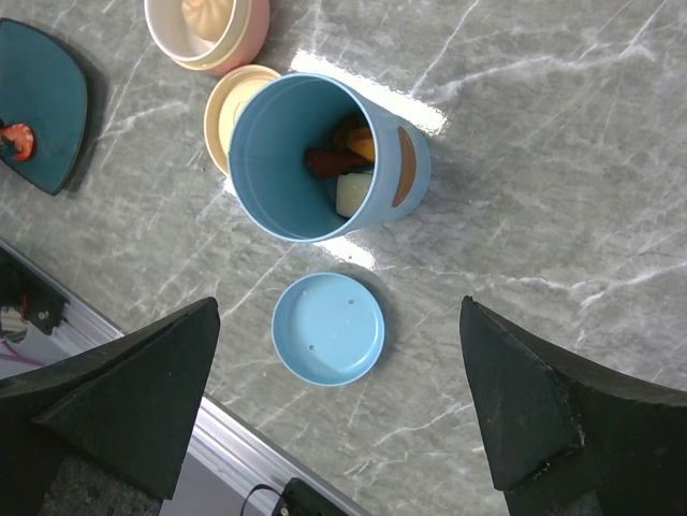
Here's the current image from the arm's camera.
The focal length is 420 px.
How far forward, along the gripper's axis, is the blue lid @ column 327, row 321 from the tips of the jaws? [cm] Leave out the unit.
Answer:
14.5
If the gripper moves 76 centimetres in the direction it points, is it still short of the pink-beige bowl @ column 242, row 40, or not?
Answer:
No.
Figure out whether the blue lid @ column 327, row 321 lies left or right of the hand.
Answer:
left
